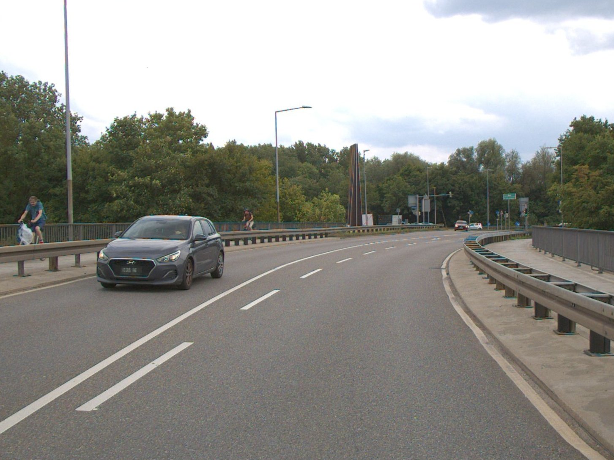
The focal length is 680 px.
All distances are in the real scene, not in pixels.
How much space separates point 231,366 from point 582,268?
12.8 m

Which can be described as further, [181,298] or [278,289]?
[278,289]

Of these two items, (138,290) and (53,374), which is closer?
(53,374)

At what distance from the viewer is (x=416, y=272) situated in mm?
18979

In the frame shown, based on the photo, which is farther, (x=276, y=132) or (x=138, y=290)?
(x=276, y=132)

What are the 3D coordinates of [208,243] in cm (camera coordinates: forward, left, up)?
(1548, 220, -28)

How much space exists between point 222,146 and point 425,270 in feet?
109

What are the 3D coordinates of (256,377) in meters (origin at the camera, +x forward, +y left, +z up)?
(6.54, 0.48, -1.34)

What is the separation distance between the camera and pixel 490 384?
6.36 m

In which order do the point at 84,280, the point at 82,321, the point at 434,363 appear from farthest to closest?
the point at 84,280, the point at 82,321, the point at 434,363

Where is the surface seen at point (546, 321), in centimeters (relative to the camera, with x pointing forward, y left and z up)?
(933, -332, -121)

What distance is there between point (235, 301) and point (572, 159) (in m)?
59.9

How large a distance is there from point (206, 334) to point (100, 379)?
2527 mm

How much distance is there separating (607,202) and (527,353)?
171 feet

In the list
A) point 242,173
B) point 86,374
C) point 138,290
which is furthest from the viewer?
point 242,173

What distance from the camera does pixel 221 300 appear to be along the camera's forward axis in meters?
12.2

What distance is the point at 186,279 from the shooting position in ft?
47.1

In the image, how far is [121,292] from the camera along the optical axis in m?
12.9

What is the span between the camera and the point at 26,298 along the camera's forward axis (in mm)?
11969

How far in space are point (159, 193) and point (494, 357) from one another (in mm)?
42287

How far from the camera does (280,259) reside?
22979mm

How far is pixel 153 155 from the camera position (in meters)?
45.8

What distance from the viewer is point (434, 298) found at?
13.0 meters
